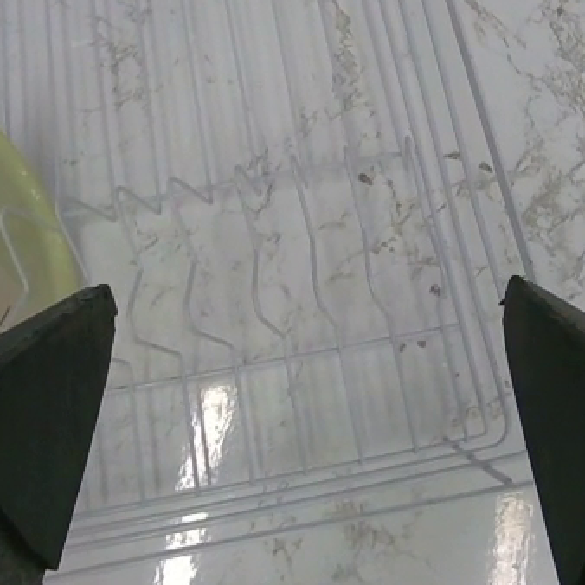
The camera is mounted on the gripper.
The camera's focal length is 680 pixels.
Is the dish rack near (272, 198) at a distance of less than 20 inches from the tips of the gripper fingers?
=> Yes.
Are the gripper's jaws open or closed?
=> Wide open
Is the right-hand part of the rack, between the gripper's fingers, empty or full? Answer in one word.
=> Empty
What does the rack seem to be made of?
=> It seems to be made of thin metal wire, possibly with a coating.
